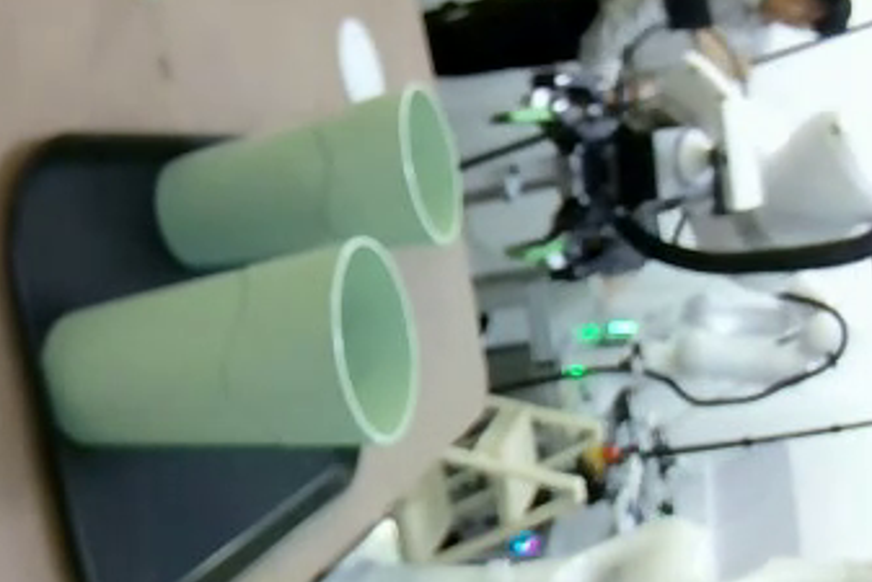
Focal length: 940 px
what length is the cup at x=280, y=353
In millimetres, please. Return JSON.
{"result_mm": 171}
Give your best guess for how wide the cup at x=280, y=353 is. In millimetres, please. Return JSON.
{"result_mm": 72}
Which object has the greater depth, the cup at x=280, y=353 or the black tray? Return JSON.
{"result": "black tray"}
